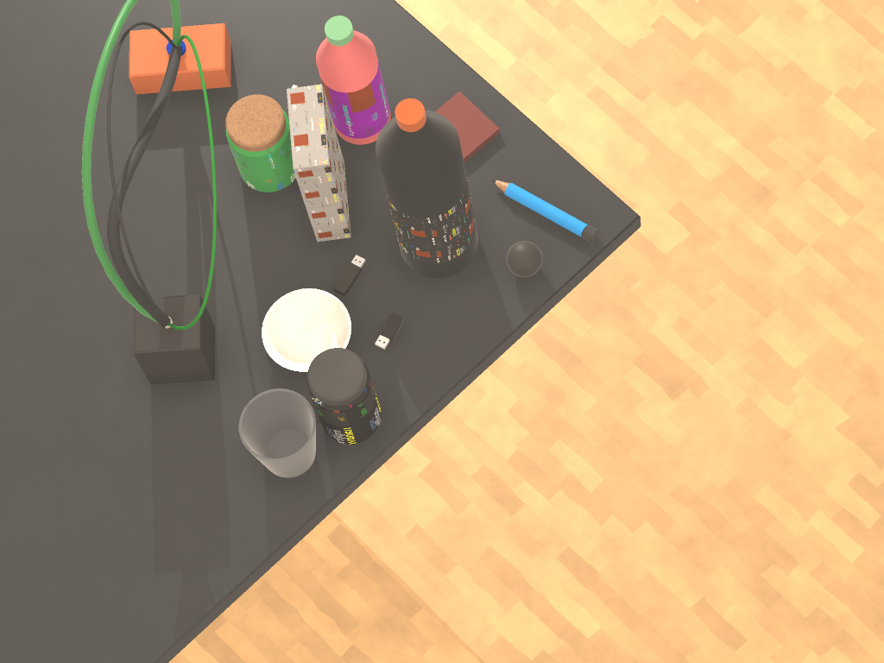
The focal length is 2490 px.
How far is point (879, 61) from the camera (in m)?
3.55
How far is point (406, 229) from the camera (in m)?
2.66
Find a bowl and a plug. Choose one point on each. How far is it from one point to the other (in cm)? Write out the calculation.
Bowl: pixel (305, 327), depth ≈ 274.7 cm
Plug: pixel (349, 275), depth ≈ 276.0 cm
Offset in the image plane ≈ 7.5 cm
Depth offset = 276.0 - 274.7 = 1.3 cm
Straight-line distance = √(offset in the image plane² + depth offset²) = √(7.5² + 1.3²) = 7.6 cm
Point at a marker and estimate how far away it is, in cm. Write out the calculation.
Pixel: (547, 211)
Edge pixels: (492, 180), (595, 237)
Size in pixels = √((595 - 492)² + (237 - 180)²) = 118 px
True size ≈ 13.7 cm
Depth = focal length · true size / size in pixels = 2490 · 13.7 / 118 = 289.1 cm
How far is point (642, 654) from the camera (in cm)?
324.8
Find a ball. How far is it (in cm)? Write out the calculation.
Pixel: (524, 259)
Edge pixels: (524, 241), (524, 276)
Size in pixels = 276 - 241 = 35 px
True size ≈ 3.9 cm
Depth = focal length · true size / size in pixels = 2490 · 3.9 / 35 = 277.5 cm
